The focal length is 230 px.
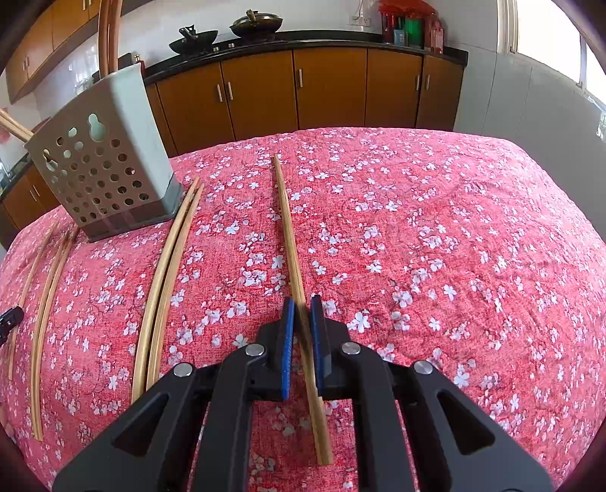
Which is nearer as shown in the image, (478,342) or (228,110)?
(478,342)

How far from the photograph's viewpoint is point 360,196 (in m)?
0.194

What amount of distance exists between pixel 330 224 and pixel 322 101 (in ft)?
4.131

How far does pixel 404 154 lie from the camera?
246 mm

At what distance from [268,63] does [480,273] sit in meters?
1.280

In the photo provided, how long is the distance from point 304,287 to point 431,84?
1623 mm

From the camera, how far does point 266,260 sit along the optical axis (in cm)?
15.5

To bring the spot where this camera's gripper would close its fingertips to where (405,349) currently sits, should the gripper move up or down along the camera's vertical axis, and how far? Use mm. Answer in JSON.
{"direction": "down", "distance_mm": 18}

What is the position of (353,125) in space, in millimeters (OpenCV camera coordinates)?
(316, -742, 1276)

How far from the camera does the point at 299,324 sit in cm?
11.9

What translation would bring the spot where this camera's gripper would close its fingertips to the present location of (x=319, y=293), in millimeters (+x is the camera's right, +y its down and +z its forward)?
(9, -9, 6)

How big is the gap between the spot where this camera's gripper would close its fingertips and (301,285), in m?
0.015

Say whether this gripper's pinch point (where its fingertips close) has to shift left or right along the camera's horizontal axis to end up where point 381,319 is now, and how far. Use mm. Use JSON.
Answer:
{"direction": "right", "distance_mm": 43}

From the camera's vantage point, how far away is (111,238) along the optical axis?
0.599ft

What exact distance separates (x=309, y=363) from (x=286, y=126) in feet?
4.443

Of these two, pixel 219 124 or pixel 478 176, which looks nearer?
pixel 478 176

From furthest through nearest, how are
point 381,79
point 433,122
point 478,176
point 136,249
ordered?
point 433,122 → point 381,79 → point 478,176 → point 136,249

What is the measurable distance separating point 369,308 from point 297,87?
1.292 metres

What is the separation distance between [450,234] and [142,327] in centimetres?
23.1

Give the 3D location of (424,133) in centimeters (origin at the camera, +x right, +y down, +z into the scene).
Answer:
(18.9, -17.5, 29.7)

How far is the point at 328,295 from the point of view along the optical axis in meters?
0.134

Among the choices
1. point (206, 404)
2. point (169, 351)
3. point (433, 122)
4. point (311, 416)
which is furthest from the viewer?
point (433, 122)

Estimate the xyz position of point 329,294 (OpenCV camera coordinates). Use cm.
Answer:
(1.6, 2.8, 13.4)

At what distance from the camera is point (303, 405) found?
0.094m

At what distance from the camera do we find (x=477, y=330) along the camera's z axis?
0.347 feet

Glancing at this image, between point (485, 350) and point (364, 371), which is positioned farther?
point (485, 350)

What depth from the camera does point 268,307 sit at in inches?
5.17
